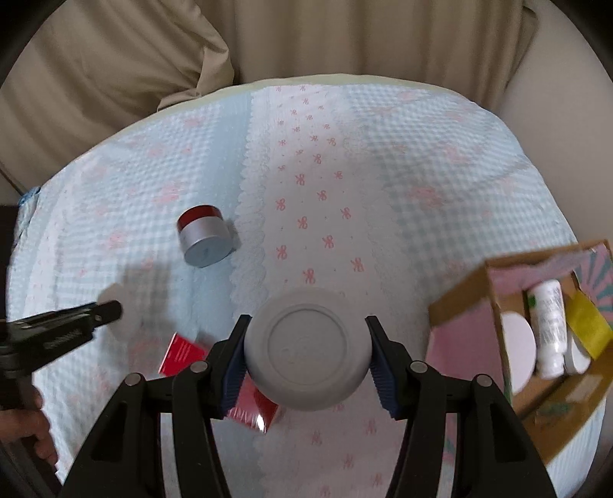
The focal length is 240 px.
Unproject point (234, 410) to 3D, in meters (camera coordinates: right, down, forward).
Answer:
(-0.053, 0.109, 0.139)

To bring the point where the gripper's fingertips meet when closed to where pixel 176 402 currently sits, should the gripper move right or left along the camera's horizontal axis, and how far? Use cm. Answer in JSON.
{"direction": "left", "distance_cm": 4.1}

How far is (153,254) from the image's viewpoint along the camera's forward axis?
0.24 m

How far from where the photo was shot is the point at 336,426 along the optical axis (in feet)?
0.52

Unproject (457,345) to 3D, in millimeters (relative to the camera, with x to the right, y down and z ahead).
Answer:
(114, 65, 142)

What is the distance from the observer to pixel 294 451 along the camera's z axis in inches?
5.93

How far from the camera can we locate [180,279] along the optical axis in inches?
8.99

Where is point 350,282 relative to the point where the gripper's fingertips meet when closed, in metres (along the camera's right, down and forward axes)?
(0.040, -0.015, 0.086)

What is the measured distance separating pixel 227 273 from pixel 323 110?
1.040ft

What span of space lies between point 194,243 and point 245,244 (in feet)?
0.19

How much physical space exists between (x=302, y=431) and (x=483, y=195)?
1.164 feet

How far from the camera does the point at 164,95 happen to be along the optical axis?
47.2 centimetres

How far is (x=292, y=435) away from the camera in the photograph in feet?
0.52

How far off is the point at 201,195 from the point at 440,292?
303 mm

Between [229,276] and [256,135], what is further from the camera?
[256,135]

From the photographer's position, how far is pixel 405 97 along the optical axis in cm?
36.9

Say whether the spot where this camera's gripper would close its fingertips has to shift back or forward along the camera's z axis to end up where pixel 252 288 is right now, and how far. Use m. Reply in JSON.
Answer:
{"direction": "forward", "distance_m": 0.092}

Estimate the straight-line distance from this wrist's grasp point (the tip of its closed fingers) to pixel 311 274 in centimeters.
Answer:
9.6

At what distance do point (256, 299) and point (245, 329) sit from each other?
0.12m

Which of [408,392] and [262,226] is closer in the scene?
[408,392]

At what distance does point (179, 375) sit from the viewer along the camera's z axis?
67 millimetres

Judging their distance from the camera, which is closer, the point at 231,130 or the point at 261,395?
the point at 261,395

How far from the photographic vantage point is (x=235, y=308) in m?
0.21

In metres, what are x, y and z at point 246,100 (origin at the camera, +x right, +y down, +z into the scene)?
(-0.120, -0.321, 0.382)

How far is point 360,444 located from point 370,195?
0.26m

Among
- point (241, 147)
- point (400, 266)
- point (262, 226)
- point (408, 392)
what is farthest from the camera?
point (241, 147)

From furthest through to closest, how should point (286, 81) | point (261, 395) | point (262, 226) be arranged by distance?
point (286, 81)
point (262, 226)
point (261, 395)
